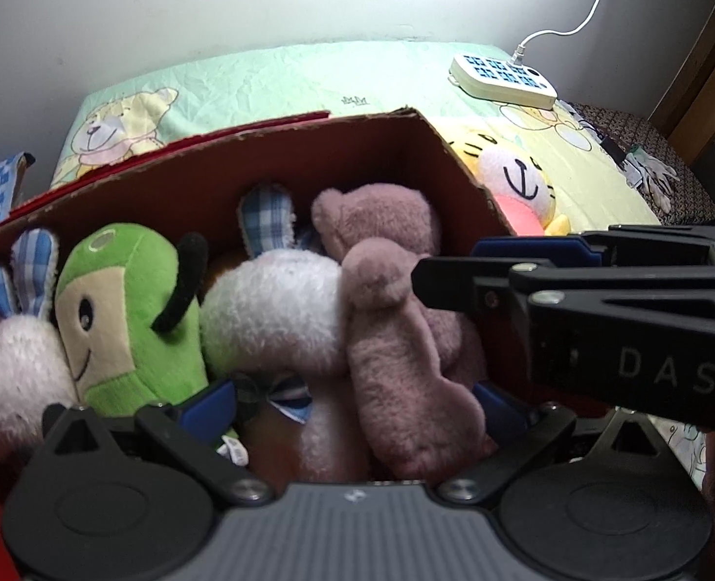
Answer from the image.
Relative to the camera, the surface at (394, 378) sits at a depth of 5.1 inches.
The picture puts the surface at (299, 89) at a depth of 15.8 inches.
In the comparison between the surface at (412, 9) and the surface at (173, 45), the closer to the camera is the surface at (173, 45).
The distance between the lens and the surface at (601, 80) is 29.0 inches.
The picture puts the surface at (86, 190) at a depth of 5.3 inches.
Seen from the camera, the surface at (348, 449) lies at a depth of 5.6 inches.
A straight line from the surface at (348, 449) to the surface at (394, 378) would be 1.6 inches long.
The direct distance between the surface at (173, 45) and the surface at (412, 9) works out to 15.4 inches.
